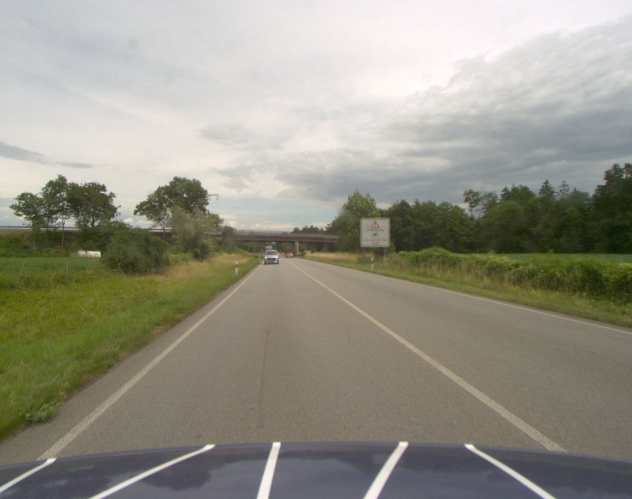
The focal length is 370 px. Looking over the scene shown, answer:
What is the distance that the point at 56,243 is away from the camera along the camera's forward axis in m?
66.1

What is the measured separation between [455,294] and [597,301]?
451 cm

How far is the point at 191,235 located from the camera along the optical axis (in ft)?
148

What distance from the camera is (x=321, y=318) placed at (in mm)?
9273

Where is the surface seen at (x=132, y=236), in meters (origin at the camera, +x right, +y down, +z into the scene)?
(-13.17, -0.90, 25.46)

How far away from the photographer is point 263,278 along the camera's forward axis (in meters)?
23.4

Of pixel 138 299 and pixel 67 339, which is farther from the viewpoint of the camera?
pixel 138 299

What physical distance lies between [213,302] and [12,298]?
283 inches

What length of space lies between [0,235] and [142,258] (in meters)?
59.3

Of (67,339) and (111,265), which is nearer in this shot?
(67,339)

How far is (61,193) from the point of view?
220 ft

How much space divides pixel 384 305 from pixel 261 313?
362cm

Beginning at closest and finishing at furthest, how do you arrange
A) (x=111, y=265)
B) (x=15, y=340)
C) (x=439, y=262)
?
(x=15, y=340) < (x=111, y=265) < (x=439, y=262)

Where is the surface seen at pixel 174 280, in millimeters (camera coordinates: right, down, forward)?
(-9624, 2103, 24204)

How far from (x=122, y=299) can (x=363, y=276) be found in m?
14.3

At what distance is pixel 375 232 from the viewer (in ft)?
116

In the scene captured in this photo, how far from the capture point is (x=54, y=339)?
794 cm

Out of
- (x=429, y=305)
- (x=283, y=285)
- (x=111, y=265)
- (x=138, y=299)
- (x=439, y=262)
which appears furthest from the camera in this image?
(x=439, y=262)

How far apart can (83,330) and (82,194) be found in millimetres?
69702

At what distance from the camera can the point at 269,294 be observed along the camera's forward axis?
14.5 m

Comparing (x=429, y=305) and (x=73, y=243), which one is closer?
(x=429, y=305)

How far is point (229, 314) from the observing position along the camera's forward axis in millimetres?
9956

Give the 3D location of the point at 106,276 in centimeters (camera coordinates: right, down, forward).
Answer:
(-1225, 156, 2057)
